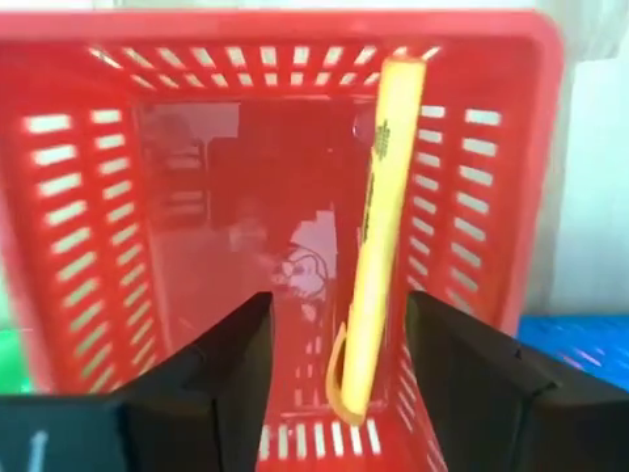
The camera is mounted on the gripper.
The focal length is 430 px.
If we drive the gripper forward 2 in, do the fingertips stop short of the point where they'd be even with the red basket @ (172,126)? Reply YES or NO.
NO
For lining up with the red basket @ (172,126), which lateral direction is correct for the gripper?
Left
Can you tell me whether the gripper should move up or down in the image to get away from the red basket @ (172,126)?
Down
